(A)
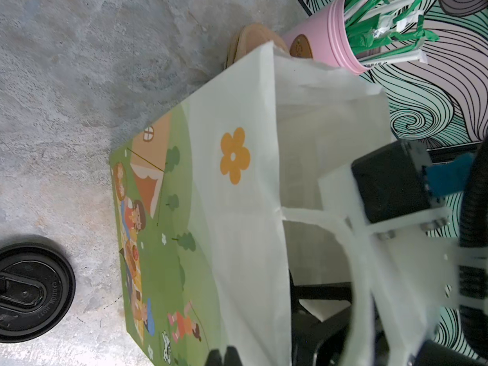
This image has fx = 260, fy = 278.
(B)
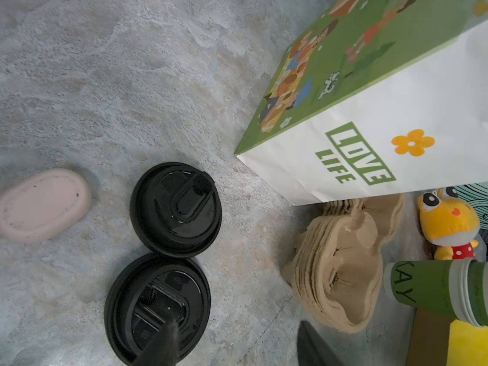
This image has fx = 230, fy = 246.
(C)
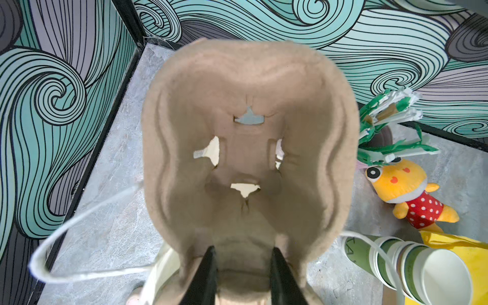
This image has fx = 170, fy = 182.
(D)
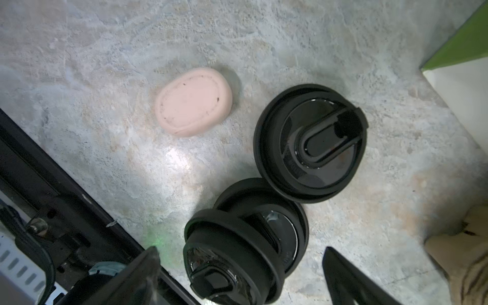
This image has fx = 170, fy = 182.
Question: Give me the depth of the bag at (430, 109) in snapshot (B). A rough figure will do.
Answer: 15 cm.

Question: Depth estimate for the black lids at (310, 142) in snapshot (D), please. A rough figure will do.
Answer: 12 cm.

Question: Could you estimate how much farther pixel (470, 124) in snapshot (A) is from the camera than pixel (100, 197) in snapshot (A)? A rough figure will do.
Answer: 47 cm.

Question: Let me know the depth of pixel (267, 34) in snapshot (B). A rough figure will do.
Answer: 36 cm.

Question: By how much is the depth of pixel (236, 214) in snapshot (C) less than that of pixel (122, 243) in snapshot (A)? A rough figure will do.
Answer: 19 cm.

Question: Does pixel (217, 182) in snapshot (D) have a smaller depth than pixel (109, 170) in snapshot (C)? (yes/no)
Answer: Yes.

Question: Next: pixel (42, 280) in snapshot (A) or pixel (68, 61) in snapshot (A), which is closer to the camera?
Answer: Pixel (42, 280) in snapshot (A).

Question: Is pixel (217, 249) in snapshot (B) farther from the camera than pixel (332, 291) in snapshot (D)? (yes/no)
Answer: Yes.

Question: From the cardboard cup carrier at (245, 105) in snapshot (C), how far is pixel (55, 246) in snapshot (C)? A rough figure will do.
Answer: 52 cm.

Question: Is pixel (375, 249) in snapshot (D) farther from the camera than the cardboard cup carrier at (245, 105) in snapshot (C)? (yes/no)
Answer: Yes.

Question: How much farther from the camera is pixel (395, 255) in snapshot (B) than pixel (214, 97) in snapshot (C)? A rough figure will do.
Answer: 34 cm.

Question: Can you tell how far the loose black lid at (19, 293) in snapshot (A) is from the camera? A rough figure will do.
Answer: 23 cm.

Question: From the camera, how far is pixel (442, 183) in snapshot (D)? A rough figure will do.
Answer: 16 cm.

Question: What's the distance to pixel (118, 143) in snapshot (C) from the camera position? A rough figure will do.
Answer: 42 cm.

